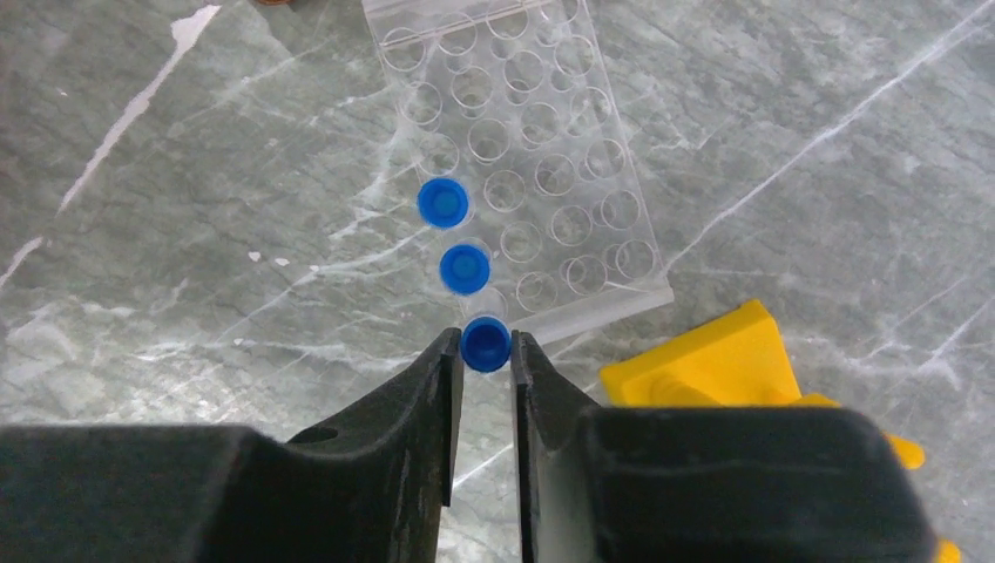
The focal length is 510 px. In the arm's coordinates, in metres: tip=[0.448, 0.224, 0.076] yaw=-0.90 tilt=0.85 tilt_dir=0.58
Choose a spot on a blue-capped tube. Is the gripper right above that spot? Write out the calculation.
Blue-capped tube: at (484, 340)
Spot straight below the gripper: (487, 343)
Gap right in the picture ≈ -0.001 m
Gap up in the picture ≈ 0.002 m
Picture right, in the arm's axes = (cos(yaw), sin(yaw)) = (cos(-0.90), sin(-0.90)) = (0.622, -0.783)
Picture up, in the arm's axes = (-sin(yaw), cos(yaw)) = (0.783, 0.622)
Move = gap right × picture right + gap up × picture up = -0.001 × (0.622, -0.783) + 0.002 × (0.783, 0.622) = (0.001, 0.002) m
Goal = tip + move = (0.448, 0.224) + (0.001, 0.002) = (0.449, 0.226) m
Length of the move = √(0.001² + 0.002²) = 0.002 m
Lined up (within 0.02 m)? 0.002 < 0.02, so yes
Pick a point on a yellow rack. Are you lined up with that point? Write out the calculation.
Yellow rack: at (704, 358)
Spot straight below the gripper: (487, 343)
Gap right in the picture ≈ 0.094 m
Gap up in the picture ≈ -0.016 m
Picture right, in the arm's axes = (cos(yaw), sin(yaw)) = (cos(-0.90), sin(-0.90)) = (0.622, -0.783)
Picture up, in the arm's axes = (-sin(yaw), cos(yaw)) = (0.783, 0.622)
Move = gap right × picture right + gap up × picture up = 0.094 × (0.622, -0.783) + (-0.016) × (0.783, 0.622) = (0.046, -0.084) m
Goal = tip + move = (0.448, 0.224) + (0.046, -0.084) = (0.494, 0.140) m
Length of the move = √(0.046² + (-0.084)²) = 0.096 m
Lined up (within 0.02 m)? 0.096 ≥ 0.02, so no
